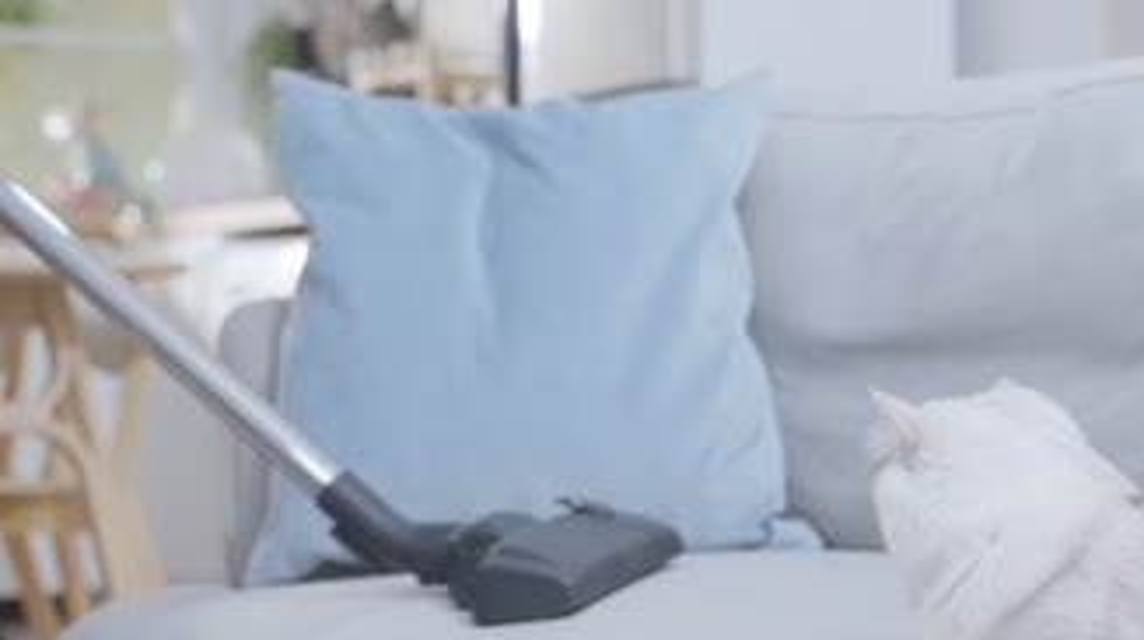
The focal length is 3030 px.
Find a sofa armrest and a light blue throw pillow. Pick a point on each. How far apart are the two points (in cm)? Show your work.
Sofa armrest: pixel (264, 375), depth ≈ 278.6 cm
Light blue throw pillow: pixel (526, 313), depth ≈ 268.4 cm
Gap across the image ≈ 25.7 cm
Depth gap = 278.6 - 268.4 = 10.2 cm
Distance = sqrt(gap across the image^2 + depth gap^2) = sqrt(25.7^2 + 10.2^2) = 27.7 cm
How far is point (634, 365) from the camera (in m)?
2.664
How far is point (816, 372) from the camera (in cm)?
275.1
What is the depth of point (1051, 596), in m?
2.052
